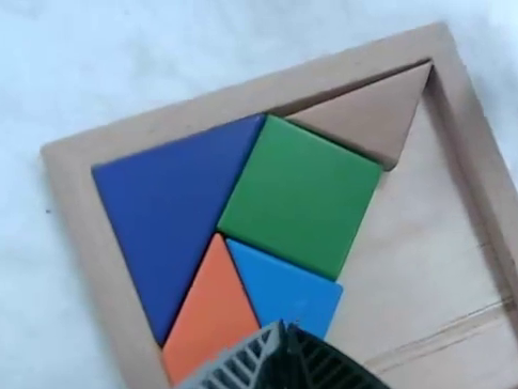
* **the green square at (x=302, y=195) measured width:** 3.6cm
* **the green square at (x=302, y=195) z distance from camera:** 13.8cm
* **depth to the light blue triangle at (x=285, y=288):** 13.5cm
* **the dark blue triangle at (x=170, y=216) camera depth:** 13.2cm
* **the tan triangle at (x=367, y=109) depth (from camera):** 14.4cm
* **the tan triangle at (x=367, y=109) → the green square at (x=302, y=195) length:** 3.3cm
